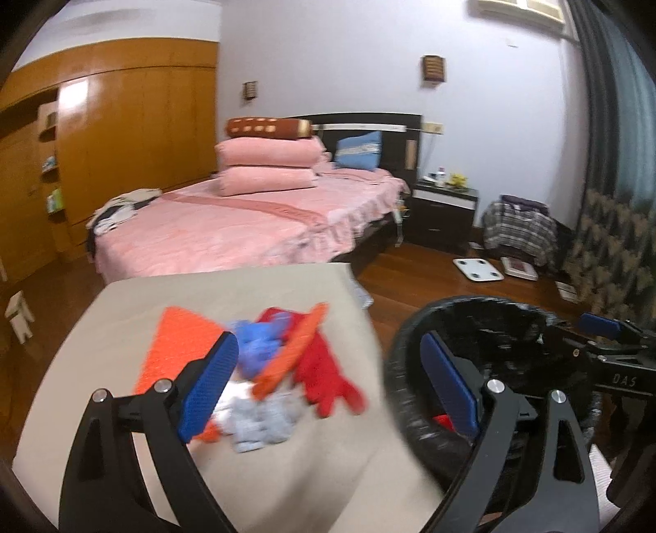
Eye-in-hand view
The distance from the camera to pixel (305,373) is 26.6 cm.
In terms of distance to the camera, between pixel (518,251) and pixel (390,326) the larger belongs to pixel (518,251).
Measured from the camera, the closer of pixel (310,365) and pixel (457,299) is pixel (310,365).
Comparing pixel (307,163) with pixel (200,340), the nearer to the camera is pixel (200,340).
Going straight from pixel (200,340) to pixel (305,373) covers 12.6 cm.
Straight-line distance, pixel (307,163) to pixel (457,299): 128.6 cm.
